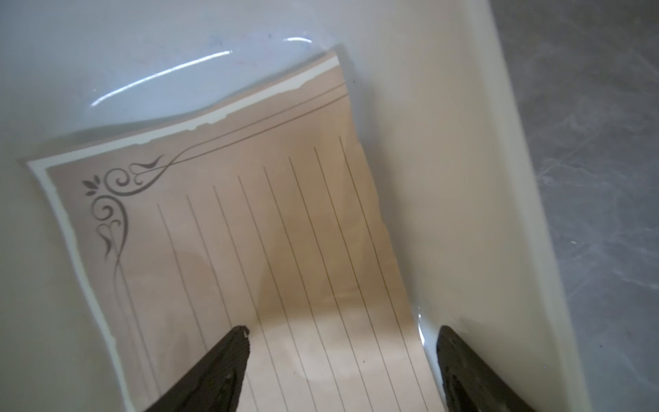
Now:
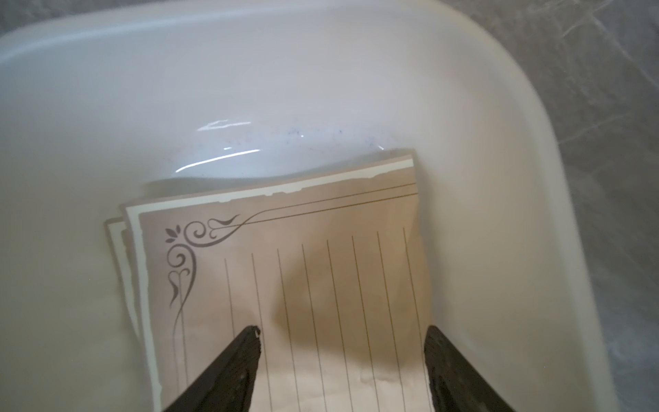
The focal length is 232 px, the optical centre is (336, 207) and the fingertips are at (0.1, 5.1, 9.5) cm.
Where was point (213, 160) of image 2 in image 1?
[131, 87]
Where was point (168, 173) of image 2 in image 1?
[80, 109]
